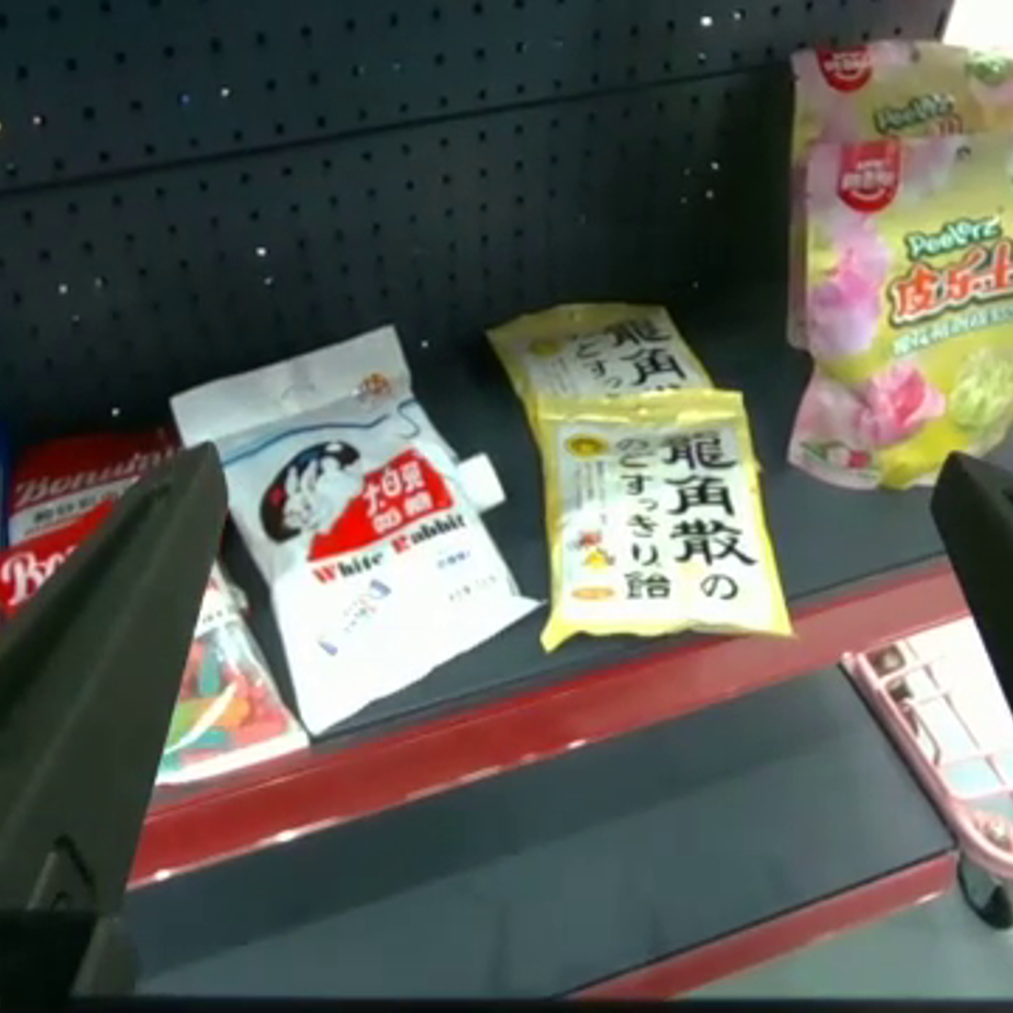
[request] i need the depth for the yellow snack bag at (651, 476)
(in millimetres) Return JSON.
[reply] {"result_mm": 543}
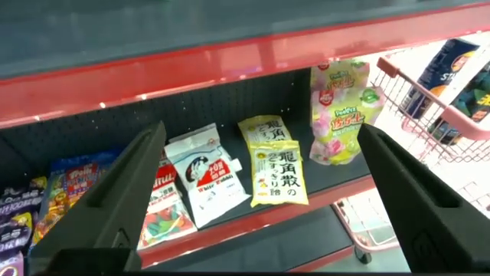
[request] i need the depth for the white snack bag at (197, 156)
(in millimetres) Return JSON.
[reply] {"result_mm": 610}
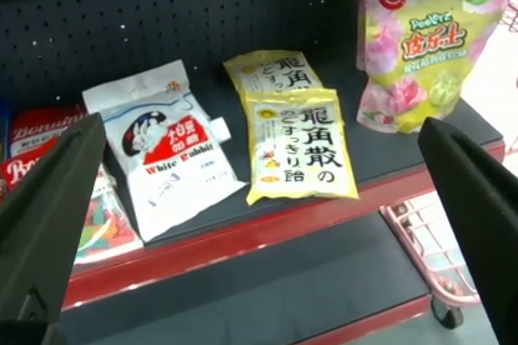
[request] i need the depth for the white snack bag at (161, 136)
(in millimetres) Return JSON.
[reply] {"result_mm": 503}
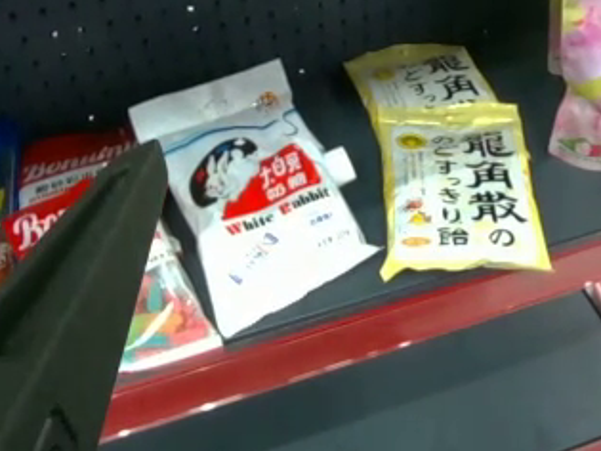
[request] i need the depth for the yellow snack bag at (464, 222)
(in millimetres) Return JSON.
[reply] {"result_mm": 497}
